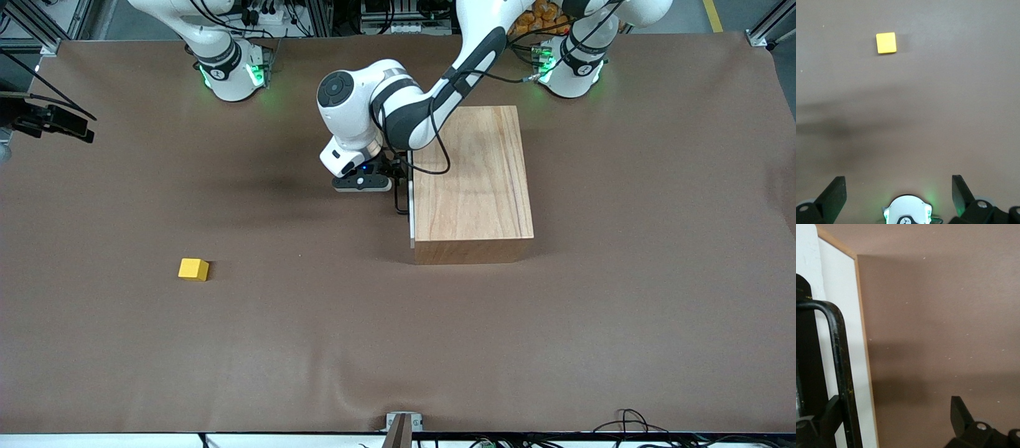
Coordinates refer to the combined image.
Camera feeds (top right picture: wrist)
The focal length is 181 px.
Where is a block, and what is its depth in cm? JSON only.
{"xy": [886, 43], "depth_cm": 49.5}
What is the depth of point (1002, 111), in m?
0.597
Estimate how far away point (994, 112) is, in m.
0.597
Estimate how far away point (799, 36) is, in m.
0.513
